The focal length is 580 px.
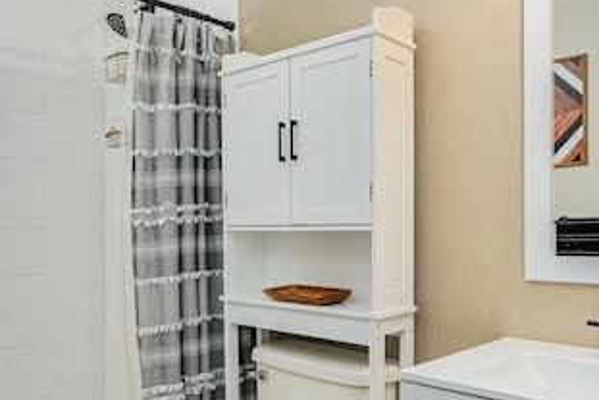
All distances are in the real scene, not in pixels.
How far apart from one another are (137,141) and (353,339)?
100 centimetres

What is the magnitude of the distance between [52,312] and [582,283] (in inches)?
92.8

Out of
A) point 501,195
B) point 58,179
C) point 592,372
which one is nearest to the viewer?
point 592,372

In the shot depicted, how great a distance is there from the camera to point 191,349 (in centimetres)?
208

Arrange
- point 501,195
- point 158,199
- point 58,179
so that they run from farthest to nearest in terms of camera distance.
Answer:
point 58,179 → point 158,199 → point 501,195

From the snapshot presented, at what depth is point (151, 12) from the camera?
6.89 ft

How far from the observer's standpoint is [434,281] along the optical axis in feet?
5.68

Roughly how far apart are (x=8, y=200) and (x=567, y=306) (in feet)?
7.75

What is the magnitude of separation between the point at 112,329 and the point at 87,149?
95 centimetres

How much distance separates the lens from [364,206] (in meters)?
1.62

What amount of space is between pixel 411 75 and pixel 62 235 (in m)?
1.94

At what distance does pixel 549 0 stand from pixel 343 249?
90cm

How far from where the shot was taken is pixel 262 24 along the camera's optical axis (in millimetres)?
2279

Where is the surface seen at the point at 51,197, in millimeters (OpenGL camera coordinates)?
(-1236, 12, -2820)

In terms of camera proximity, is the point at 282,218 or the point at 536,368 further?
the point at 282,218

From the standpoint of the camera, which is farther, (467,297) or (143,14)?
(143,14)

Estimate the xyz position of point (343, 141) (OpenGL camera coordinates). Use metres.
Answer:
(0.12, 0.16, -1.68)

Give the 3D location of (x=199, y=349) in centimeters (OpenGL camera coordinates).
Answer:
(-38, -56, -211)

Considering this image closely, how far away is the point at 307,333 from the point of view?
5.65 ft

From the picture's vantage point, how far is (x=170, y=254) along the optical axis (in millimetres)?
2039

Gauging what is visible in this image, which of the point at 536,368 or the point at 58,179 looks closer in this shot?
the point at 536,368

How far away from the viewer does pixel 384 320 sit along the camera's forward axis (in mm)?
1607

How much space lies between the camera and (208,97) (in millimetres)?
2223
